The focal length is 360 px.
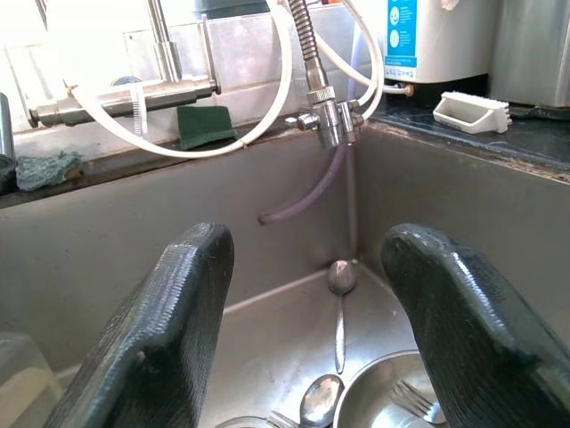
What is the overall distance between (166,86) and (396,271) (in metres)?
0.34

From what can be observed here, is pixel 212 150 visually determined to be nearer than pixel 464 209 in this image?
No

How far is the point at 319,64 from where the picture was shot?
0.983ft

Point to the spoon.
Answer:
(341,277)

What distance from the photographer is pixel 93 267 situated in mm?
386

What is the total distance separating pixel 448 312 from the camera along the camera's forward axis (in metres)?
0.07

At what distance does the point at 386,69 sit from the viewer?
0.47m

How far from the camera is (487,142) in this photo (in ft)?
0.97

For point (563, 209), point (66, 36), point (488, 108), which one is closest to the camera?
point (563, 209)

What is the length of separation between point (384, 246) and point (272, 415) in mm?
326

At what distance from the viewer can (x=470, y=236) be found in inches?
12.63

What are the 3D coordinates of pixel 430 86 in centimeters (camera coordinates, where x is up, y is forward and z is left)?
(13.9, 41.0, -16.9)

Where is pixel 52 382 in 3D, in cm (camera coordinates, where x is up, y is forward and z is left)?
(-17.6, 35.2, 23.0)

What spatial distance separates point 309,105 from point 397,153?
0.12 meters

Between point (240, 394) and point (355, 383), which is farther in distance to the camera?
point (240, 394)

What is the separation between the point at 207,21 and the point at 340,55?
0.17 m

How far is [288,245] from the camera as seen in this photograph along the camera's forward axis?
0.48m

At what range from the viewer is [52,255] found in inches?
14.37
